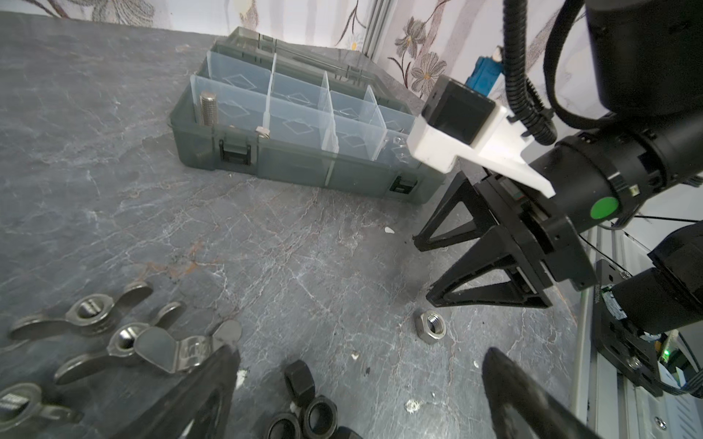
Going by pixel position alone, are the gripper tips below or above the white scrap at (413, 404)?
Above

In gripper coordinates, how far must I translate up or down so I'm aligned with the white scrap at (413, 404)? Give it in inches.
Down by 4.2 inches

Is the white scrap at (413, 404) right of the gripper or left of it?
Right

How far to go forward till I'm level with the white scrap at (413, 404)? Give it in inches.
1.5 inches

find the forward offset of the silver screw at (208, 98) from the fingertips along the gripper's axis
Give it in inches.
7.7 inches

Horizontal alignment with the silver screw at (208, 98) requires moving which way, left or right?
Left

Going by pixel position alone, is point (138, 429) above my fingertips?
No

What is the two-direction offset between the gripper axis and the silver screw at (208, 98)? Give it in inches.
Left by 5.6 inches, up by 3.0 inches

